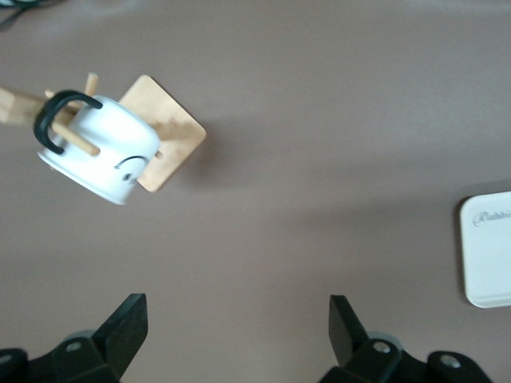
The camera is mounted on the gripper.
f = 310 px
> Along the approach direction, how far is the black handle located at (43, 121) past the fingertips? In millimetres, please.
115
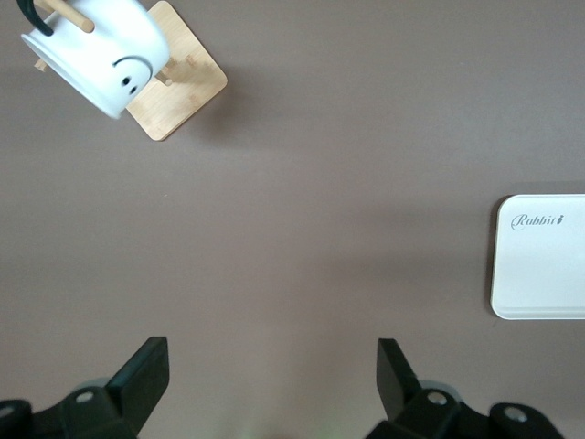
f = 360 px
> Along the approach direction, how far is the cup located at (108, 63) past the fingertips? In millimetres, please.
155
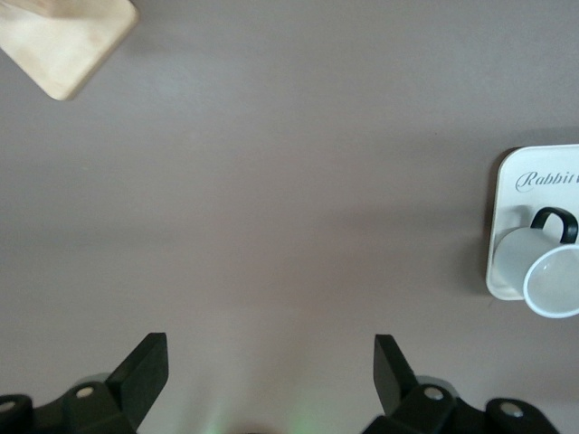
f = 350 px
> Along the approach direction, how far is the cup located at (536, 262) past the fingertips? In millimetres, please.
248
